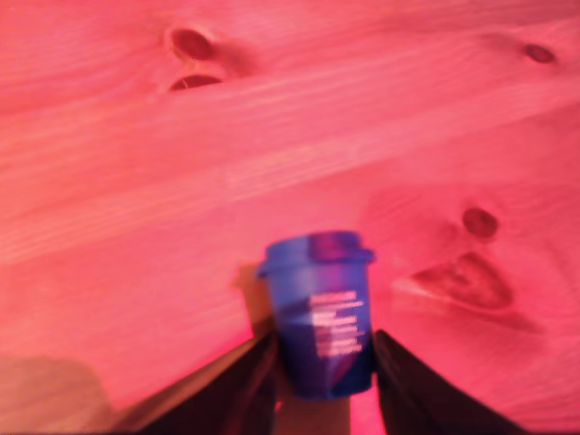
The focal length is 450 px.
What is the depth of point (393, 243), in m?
0.167
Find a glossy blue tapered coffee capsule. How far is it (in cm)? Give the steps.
Position in the image: (320, 312)
Edges: (316, 233), (316, 399)
Apparent size = 399 - 233 = 166 px
True size ≈ 4.3 cm
Distance from the camera = focal length × true size / apparent size = 450 × 4.3 / 166 = 11.7 cm
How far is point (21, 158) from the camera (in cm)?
14.2
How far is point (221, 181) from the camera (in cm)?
15.7
